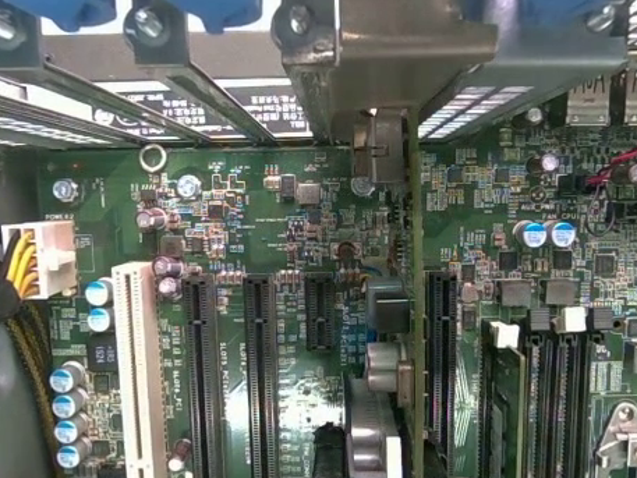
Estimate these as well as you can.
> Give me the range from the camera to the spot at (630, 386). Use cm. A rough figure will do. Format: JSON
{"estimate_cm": 18}
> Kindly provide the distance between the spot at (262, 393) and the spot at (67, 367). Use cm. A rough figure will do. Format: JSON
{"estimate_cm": 7}
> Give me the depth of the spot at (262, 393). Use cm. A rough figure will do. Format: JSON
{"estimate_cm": 19}
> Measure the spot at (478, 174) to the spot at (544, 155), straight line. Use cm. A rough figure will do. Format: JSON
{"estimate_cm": 2}
